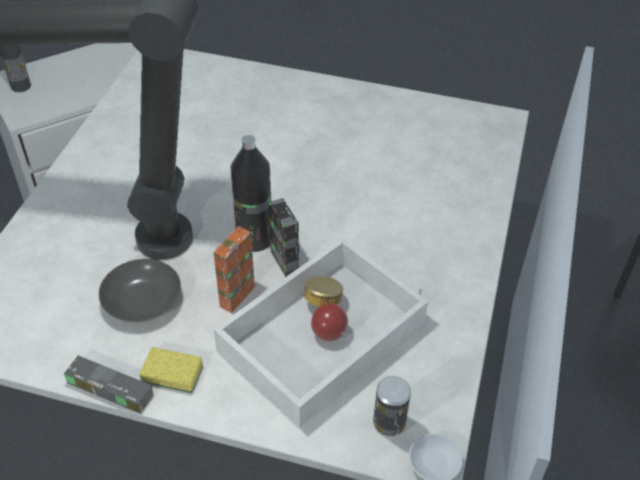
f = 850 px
Depth estimate for the spot at 157,211, please.
(a) 3.62 metres
(b) 13.52 metres
(c) 7.00 metres
(d) 1.88 metres

d

Is it more than 1 metre from the camera to the spot at 244,148?
(a) Yes
(b) No

a

Let me know the depth of the spot at 423,380.
(a) 6.44 metres
(b) 1.76 metres
(c) 3.37 metres
(d) 0.92 metres

b

What's the depth to the can at pixel 323,291?
(a) 3.23 metres
(b) 1.04 metres
(c) 1.83 metres

c

